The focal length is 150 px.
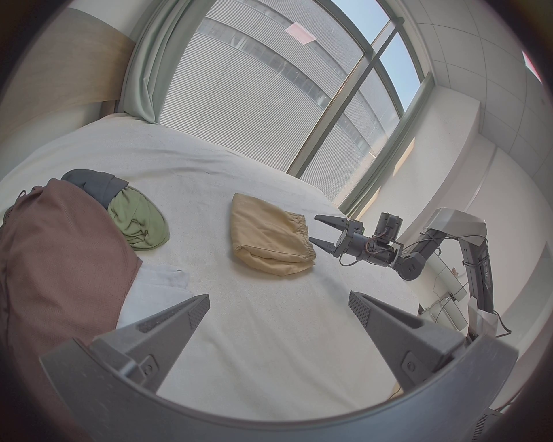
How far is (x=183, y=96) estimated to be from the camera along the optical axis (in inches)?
28.88

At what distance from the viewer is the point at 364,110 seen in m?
1.23

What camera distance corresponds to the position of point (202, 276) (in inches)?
9.18

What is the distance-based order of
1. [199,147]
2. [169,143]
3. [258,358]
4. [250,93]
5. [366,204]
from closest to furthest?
[258,358] < [169,143] < [199,147] < [250,93] < [366,204]

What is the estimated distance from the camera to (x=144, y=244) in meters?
0.20

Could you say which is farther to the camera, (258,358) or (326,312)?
(326,312)

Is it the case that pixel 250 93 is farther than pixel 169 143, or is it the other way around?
pixel 250 93

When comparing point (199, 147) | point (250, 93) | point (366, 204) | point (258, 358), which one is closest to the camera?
point (258, 358)

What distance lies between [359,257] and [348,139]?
1605 millimetres

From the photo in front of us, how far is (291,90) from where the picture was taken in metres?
1.00

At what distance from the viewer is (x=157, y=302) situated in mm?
153

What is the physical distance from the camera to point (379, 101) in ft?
3.97

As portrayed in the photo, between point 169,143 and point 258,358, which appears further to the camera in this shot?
point 169,143

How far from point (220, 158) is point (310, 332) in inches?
32.53

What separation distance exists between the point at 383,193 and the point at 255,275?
2140mm

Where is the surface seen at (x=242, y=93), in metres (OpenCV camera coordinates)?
(-0.250, -0.960, 0.889)

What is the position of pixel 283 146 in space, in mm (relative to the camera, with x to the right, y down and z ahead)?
(74, -717, 1329)

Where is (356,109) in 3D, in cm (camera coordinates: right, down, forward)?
(83.3, -116.5, 119.9)

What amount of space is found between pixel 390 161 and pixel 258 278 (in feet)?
7.24

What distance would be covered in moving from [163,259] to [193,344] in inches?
5.72

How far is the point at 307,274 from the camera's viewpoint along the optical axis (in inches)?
15.17

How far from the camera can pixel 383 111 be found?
1302mm

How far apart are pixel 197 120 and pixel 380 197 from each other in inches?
87.84
